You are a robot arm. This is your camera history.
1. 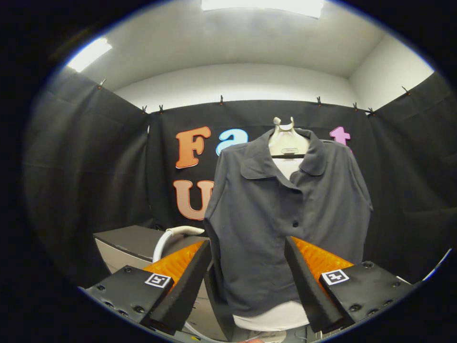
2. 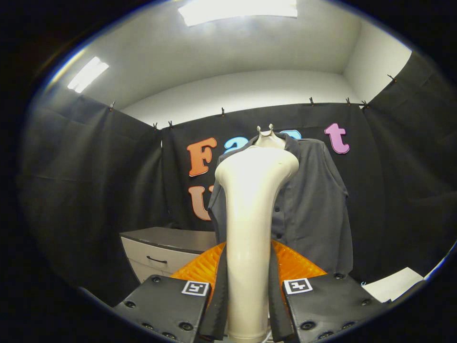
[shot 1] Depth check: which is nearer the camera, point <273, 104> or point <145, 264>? Point <145, 264>, it seems.
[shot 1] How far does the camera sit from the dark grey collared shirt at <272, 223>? I'd estimate 36.9 centimetres.
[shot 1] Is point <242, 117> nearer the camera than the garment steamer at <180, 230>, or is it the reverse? The garment steamer at <180, 230> sits closer.
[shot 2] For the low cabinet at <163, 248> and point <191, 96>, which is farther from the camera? Point <191, 96> sits farther back.
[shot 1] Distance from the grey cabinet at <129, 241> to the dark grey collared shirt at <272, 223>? roughly 58.6 centimetres
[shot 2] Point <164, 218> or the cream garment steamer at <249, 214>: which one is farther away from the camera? That's point <164, 218>.
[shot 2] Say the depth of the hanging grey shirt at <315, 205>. Close to 41.8 centimetres.
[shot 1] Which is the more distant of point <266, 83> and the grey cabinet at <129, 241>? Point <266, 83> lies farther out.
